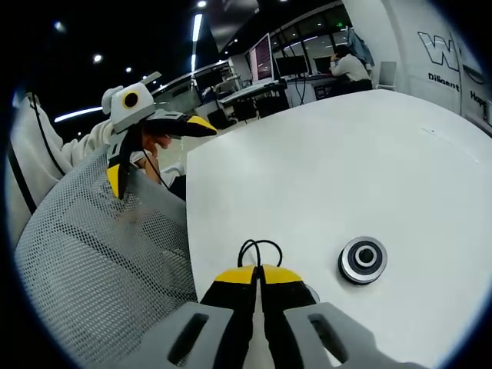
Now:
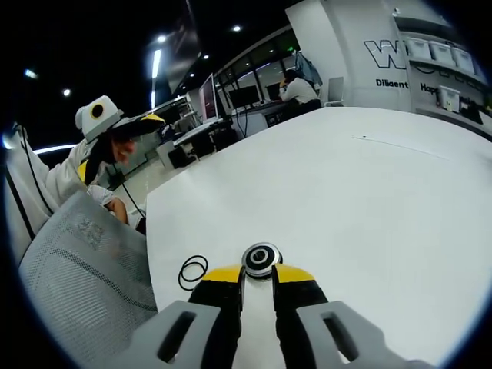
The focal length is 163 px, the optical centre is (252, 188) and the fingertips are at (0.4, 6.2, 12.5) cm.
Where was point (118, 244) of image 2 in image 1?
[146, 208]
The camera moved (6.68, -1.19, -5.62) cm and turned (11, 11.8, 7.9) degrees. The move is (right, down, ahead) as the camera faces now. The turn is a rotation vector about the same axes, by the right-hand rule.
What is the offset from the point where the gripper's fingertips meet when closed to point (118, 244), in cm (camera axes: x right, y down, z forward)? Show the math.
In image 1: (146, 208)
Lens distortion: too large to triangulate
Depth ≈ 21.3 cm
Right of the camera ≈ -24.8 cm
Down from the camera ≈ 10.2 cm
From the fingertips = (right, down, depth) − fingertips = (-24.8, 10.2, 21.3) − (0.4, 6.2, 12.5) = (-25.2, 4.0, 8.8) cm
Is that point where the fingertips would close? no
